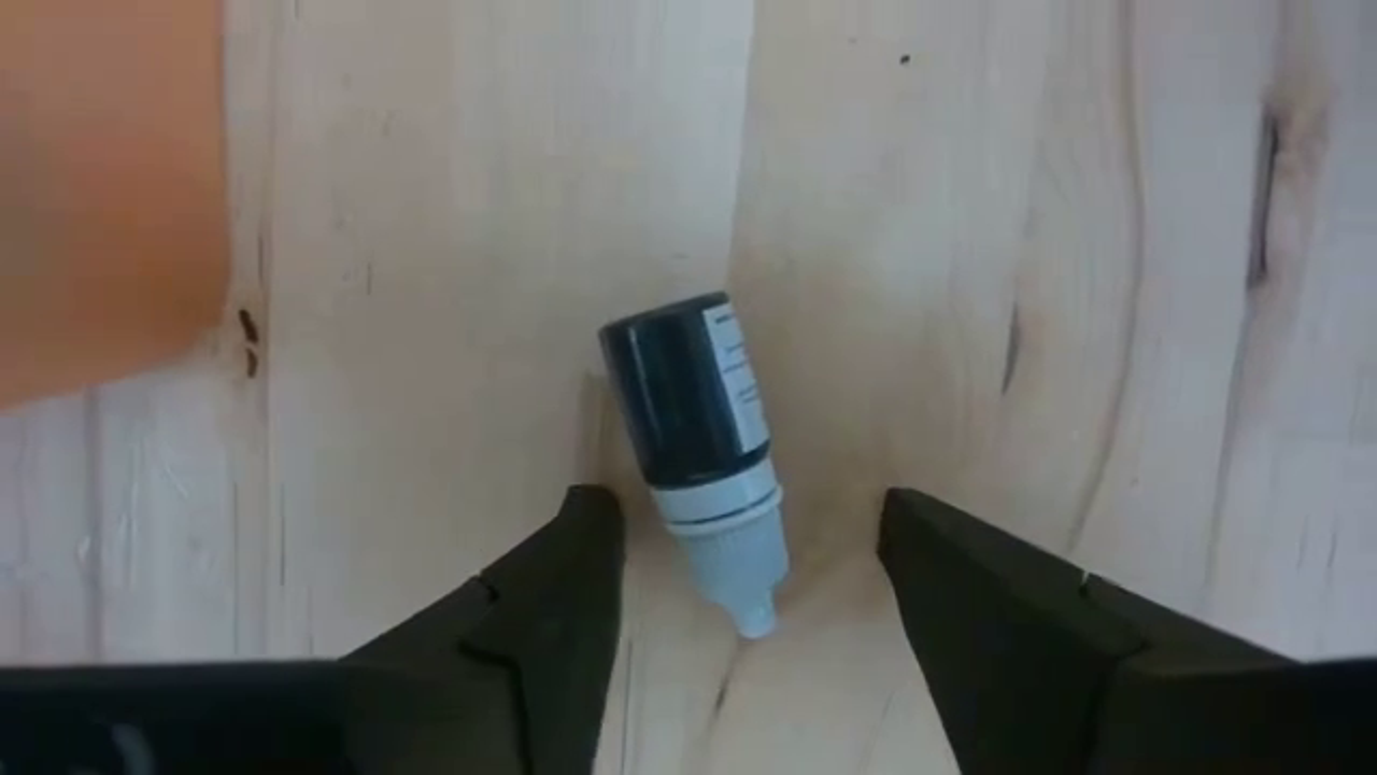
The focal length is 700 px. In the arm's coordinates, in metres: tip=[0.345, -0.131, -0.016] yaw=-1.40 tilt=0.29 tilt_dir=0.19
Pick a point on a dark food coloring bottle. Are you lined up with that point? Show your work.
Dark food coloring bottle: pixel (693, 431)
Where the gripper would land: (759, 513)
Offset right in the picture ≈ -0.010 m
Offset up in the picture ≈ 0.015 m
Picture right, in the arm's axes = (cos(yaw), sin(yaw)) = (cos(-1.40), sin(-1.40)) = (0.170, -0.985)
Picture up, in the arm's axes = (-sin(yaw), cos(yaw)) = (0.985, 0.170)
Move = offset right × picture right + offset up × picture up = -0.010 × (0.170, -0.985) + 0.015 × (0.985, 0.170) = (0.013, 0.012) m
New position = tip + move = (0.345, -0.131) + (0.013, 0.012) = (0.358, -0.119) m
Length of the move = √(0.013² + 0.012²) = 0.018 m
Lined up (within 0.02 m)? 0.018 < 0.02, so yes
